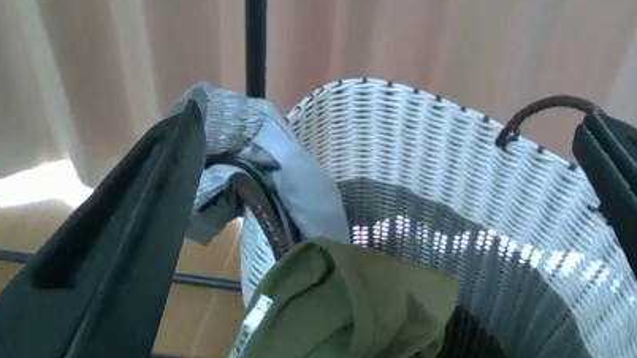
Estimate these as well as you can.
I want to know how far the spot at pixel 324,56 is from the camera. Reply in plain English. -> In this image, the depth of the spot at pixel 324,56 is roughly 0.853 metres.
What's the distance to the spot at pixel 423,67 from the camera position? Reply in plain English. -> Relative to the camera, the spot at pixel 423,67 sits at a depth of 0.861 metres.
Judge whether the spot at pixel 501,198 lies more than 1 metre away from the camera. True or false? -> false
